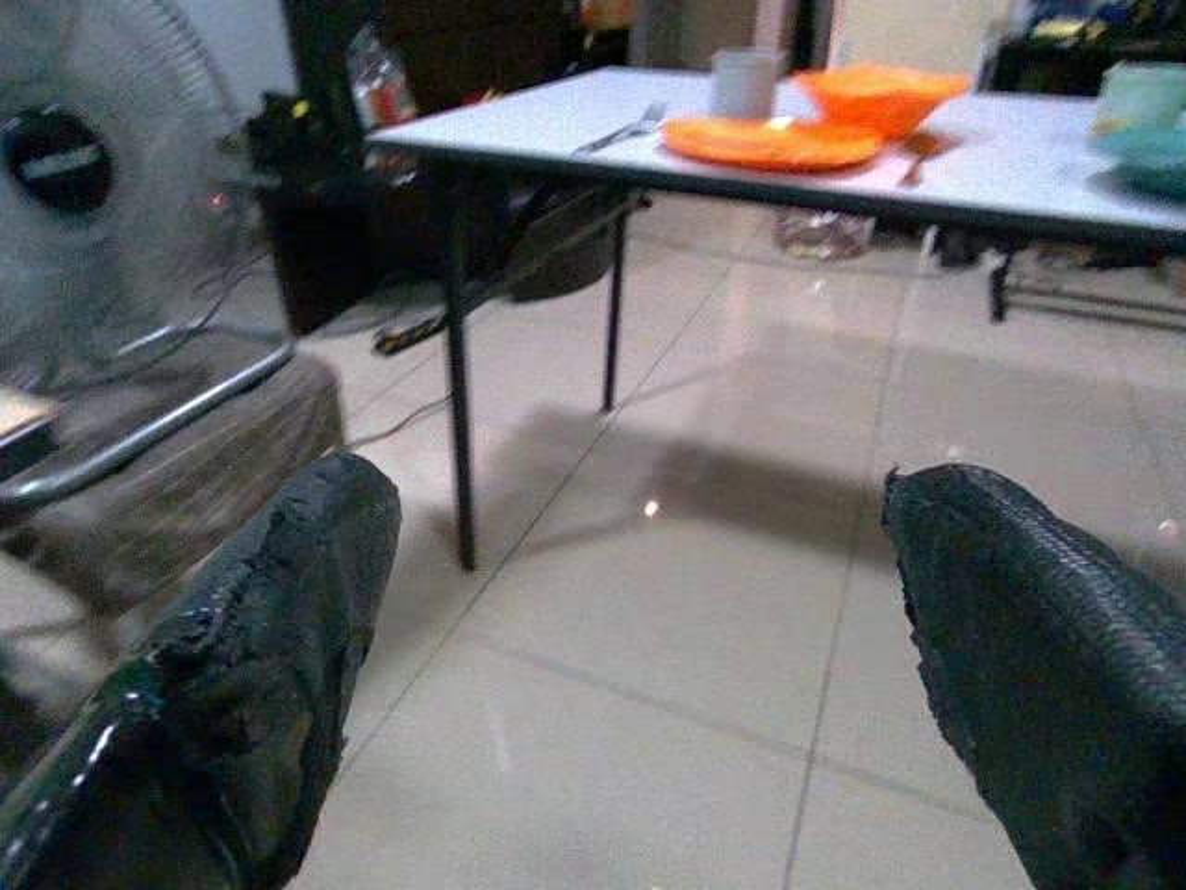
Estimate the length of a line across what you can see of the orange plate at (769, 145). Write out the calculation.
Actual size ≈ 20.4 cm
Edge pixels: (663, 141), (876, 150)
Apparent size = √((876 - 663)² + (150 - 141)²) = 213 px
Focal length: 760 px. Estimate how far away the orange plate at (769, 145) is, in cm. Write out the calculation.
Depth = focal length · actual size / apparent size = 760 · 20.4 / 213 = 72.8 cm
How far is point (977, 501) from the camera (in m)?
0.081
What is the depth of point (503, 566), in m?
1.184
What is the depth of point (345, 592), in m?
0.079
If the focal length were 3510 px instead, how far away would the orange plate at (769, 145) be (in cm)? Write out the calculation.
Depth = focal length · actual size / apparent size = 3510 · 20.4 / 213 = 336.2 cm
